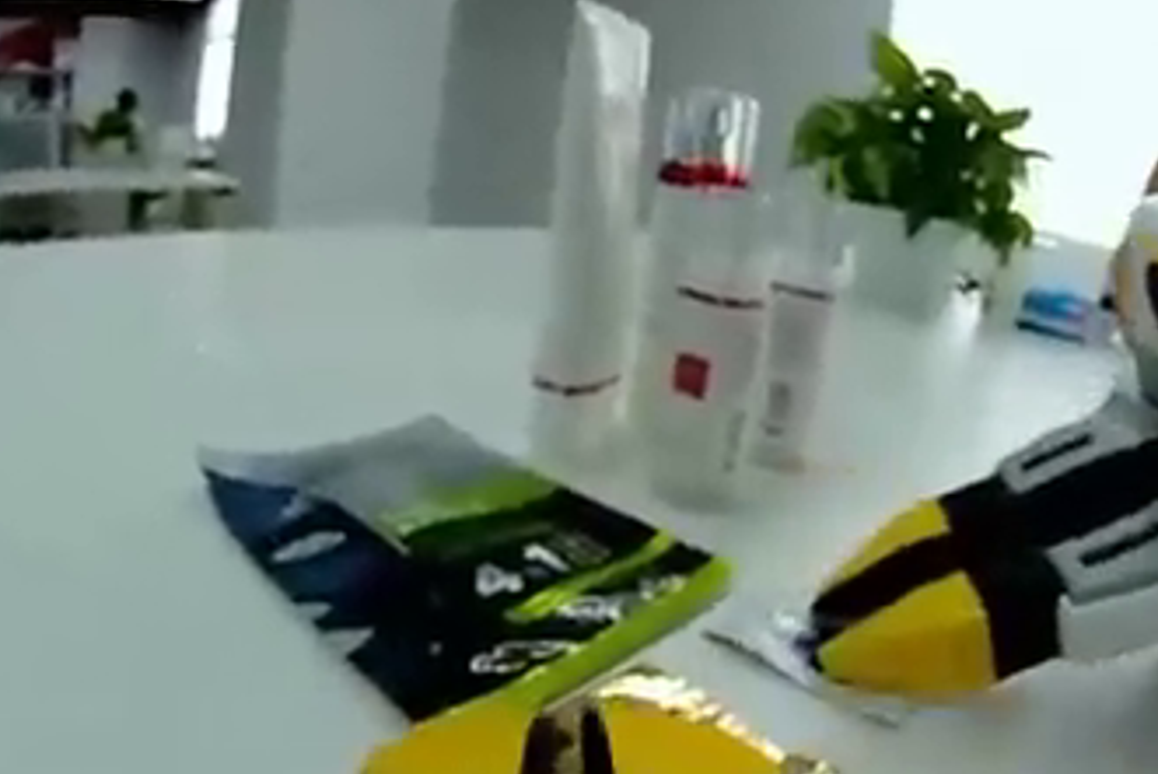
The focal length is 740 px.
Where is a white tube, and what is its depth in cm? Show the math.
Position in the image: (579, 369)
Endpoints: (571, 456), (620, 14)
Span in pixels = √((620 - 571)² + (456 - 14)²) = 445 px
True span ≈ 18.3 cm
Distance = focal length · true span / span in pixels = 740 · 18.3 / 445 = 30.4 cm
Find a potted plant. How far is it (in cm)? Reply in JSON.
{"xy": [928, 166], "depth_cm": 85.9}
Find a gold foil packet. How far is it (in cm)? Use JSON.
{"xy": [641, 684], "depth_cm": 17.8}
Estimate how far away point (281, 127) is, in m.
2.414
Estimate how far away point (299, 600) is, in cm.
19.2
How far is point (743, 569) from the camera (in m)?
0.241
